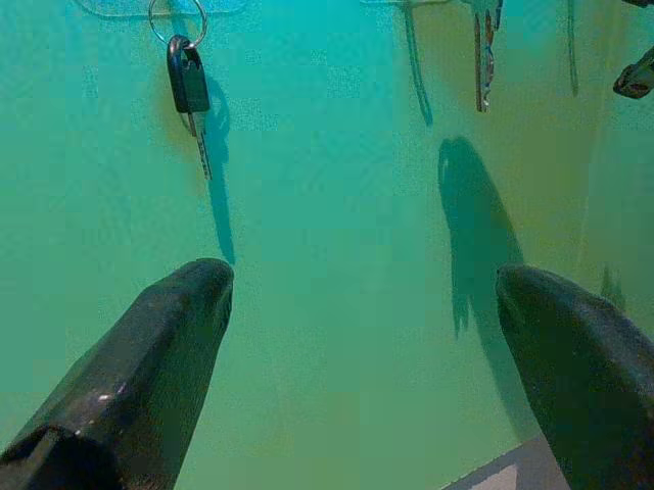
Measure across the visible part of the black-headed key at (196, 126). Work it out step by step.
Physical size ≈ 4.7 cm
Edges: (179, 35), (206, 178)
Apparent size = √((206 - 179)² + (178 - 35)²) = 146 px
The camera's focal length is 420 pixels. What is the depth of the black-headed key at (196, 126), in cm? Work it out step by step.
Distance = focal length · physical size / apparent size = 420 · 4.7 / 146 = 13.5 cm
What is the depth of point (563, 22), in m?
0.198
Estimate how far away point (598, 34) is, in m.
0.211
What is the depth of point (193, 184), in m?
0.153
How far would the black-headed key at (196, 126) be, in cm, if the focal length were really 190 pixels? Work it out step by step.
Distance = focal length · physical size / apparent size = 190 · 4.7 / 146 = 6.1 cm
